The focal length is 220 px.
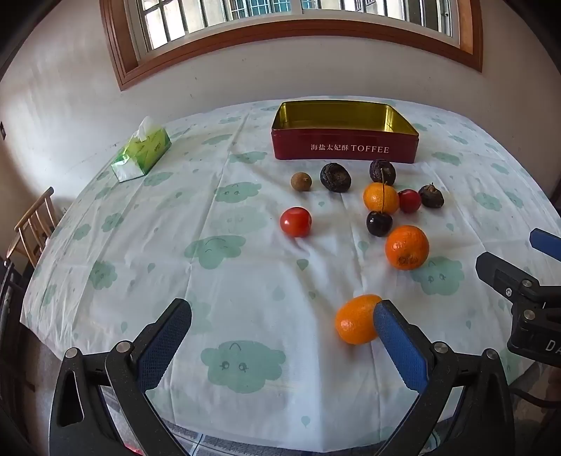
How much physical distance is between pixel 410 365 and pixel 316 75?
81.4cm

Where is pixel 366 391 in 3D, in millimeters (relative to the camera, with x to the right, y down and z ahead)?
(62, 113, 120)

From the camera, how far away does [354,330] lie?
0.132 metres

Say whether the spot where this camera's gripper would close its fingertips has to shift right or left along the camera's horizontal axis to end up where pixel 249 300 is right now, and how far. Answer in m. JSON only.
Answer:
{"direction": "left", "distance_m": 0.028}

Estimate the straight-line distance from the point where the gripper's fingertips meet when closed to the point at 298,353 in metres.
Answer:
0.058

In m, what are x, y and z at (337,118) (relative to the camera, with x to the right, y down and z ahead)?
(0.118, -0.257, 0.403)

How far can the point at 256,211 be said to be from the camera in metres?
0.253

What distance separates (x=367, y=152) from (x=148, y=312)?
0.354m

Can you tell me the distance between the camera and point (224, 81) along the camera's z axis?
616 mm

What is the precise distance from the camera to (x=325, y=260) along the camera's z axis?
0.198 metres

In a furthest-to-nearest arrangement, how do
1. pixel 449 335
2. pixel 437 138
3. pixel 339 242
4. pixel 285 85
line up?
pixel 285 85
pixel 437 138
pixel 339 242
pixel 449 335

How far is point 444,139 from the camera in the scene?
35.4cm

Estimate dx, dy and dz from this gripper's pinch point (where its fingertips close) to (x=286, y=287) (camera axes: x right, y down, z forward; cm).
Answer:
(0.4, 0.9, 5.5)

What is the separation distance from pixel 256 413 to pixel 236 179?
286 millimetres

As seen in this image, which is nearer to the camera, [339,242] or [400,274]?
[400,274]

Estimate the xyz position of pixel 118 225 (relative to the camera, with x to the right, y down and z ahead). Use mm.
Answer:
(-268, -20, 279)

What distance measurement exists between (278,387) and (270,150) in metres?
0.341

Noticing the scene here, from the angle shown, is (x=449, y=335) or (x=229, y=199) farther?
(x=229, y=199)

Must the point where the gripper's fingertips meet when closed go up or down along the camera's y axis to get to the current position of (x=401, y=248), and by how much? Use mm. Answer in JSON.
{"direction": "up", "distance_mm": 26}

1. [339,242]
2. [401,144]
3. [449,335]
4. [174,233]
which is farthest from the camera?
[401,144]

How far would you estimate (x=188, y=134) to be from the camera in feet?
1.573

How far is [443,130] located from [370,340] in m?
0.562

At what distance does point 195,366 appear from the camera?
146 millimetres

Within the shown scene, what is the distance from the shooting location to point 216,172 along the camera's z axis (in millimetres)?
324

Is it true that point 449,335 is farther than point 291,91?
No

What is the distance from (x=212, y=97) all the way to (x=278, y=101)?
30.4 cm

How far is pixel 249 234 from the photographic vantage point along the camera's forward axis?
0.761ft
